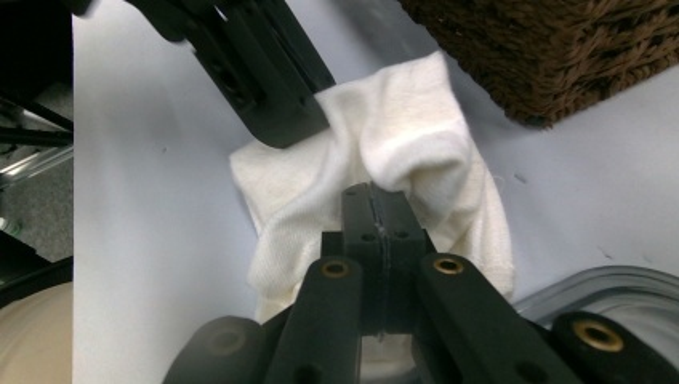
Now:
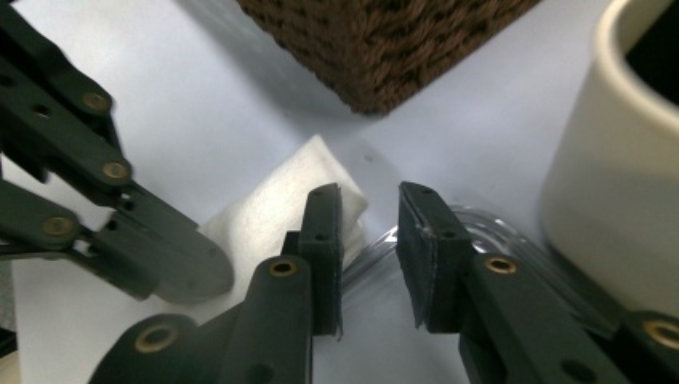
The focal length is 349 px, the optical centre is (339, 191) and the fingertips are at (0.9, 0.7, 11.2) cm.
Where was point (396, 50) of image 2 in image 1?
[607, 47]
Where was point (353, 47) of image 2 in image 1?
[566, 34]
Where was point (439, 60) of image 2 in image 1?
[637, 68]
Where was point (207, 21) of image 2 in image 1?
out of view
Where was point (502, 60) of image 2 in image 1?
out of view
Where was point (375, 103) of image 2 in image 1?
[549, 110]
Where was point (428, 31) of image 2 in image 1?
[656, 27]
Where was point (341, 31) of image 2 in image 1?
[560, 11]
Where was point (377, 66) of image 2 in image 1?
[576, 64]
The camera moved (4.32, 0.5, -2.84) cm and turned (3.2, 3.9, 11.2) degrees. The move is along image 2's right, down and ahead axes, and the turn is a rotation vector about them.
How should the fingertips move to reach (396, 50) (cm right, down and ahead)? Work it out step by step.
Match in image 1: (607, 47)
Lens distortion: small
With the camera's turn undone = (607, 47) rotated by (-3.2, -3.9, -11.2) degrees = (537, 32)
Parallax in x = 537 − 396 = 141 px
Pixels from centre = 537 − 339 = 198 px
Depth = (focal length × move right − pixels from centre × move ahead) / parallax = (349 × 4.32 − 198 × (-2.84)) / 141 = (1507.68 − (-562.32)) / 141 = 2070 / 141 = 14.7 cm
Right of the camera = (x − centre x) × depth / focal length = (396 − 339) × 14.7 / 349 = 2.4 cm
Down from the camera = (y − centre y) × depth / focal length = (50 − 191) × 14.7 / 349 = -5.9 cm
From the fingertips = (right, down, depth) − fingertips = (2.4, -5.9, 14.7) − (0.9, 0.7, 11.2) = (1.5, -6.6, 3.5) cm
Between the fingers? no
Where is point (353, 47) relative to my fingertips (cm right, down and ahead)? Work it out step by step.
Match in image 1: (566, 34)
Lens distortion: small
With the camera's turn undone = (566, 34) rotated by (-3.2, -3.9, -11.2) degrees = (498, 26)
Parallax in x = 498 − 353 = 145 px
Pixels from centre = 498 − 339 = 159 px
Depth = (focal length × move right − pixels from centre × move ahead) / parallax = (349 × 4.32 − 159 × (-2.84)) / 145 = (1507.68 − (-451.56)) / 145 = 1959.24 / 145 = 13.5 cm
Right of the camera = (x − centre x) × depth / focal length = (353 − 339) × 13.5 / 349 = 0.5 cm
Down from the camera = (y − centre y) × depth / focal length = (47 − 191) × 13.5 / 349 = -5.6 cm
From the fingertips = (right, down, depth) − fingertips = (0.5, -5.6, 13.5) − (0.9, 0.7, 11.2) = (-0.4, -6.3, 2.3) cm
Between the fingers? no
